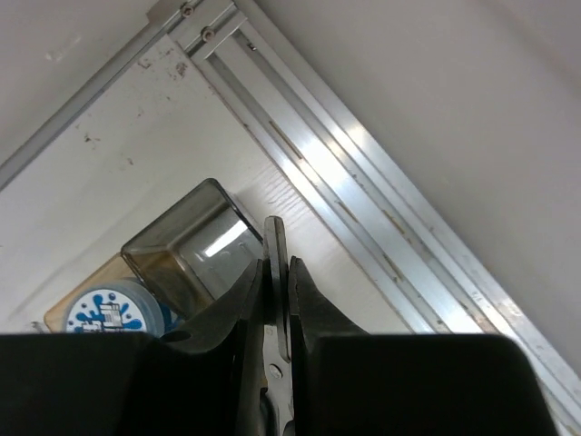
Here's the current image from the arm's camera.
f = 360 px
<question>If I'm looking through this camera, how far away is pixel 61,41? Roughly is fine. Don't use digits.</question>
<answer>Two hundred seventy-five millimetres</answer>
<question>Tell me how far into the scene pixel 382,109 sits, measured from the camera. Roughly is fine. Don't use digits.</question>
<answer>Two hundred ninety-five millimetres</answer>
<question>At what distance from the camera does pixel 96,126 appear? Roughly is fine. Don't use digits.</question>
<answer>Three hundred sixteen millimetres</answer>
